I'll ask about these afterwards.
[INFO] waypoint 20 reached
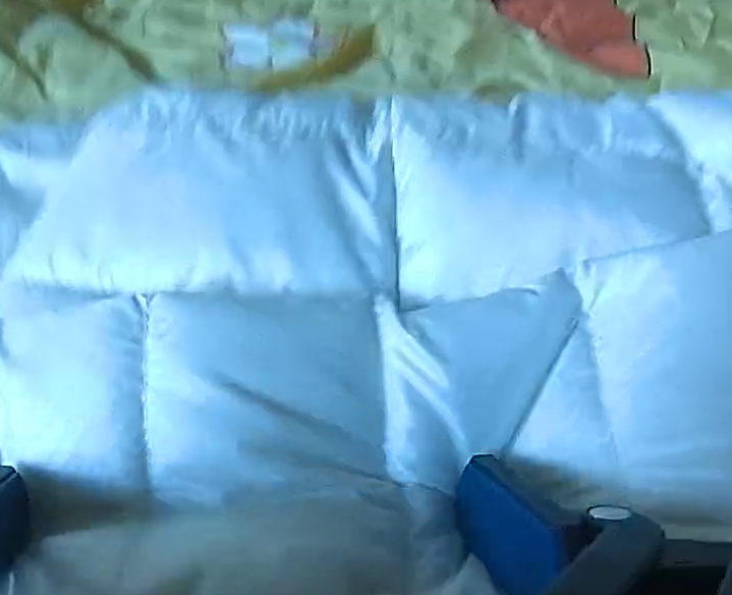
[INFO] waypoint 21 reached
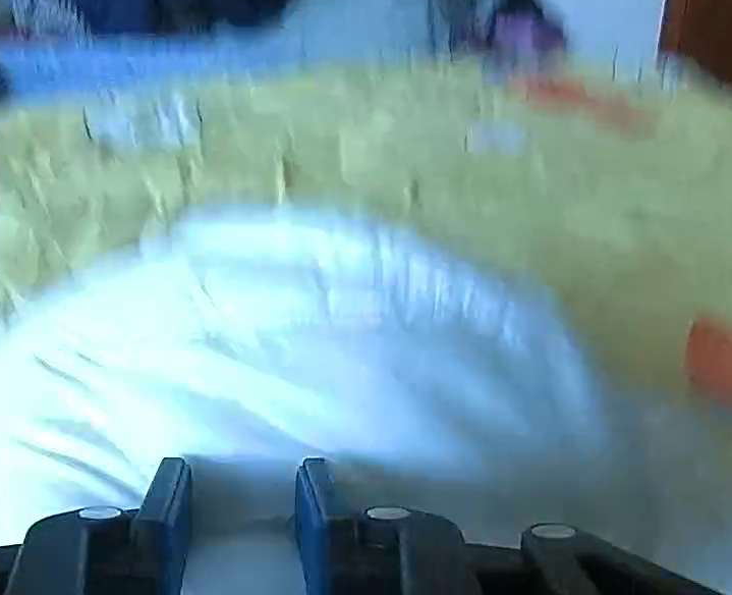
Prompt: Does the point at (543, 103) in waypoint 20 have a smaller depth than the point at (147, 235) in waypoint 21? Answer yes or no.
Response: yes

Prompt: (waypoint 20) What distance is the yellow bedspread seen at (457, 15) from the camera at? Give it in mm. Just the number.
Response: 340

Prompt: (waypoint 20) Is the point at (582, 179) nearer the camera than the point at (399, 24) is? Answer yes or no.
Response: yes

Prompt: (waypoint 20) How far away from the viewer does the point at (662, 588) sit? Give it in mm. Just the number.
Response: 88

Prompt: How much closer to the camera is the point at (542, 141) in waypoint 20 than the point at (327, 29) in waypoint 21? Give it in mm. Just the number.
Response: 1380

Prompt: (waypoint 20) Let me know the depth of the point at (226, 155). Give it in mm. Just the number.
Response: 194

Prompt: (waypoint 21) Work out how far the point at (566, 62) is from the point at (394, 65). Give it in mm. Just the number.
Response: 210

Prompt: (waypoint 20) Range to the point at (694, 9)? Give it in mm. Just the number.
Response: 356

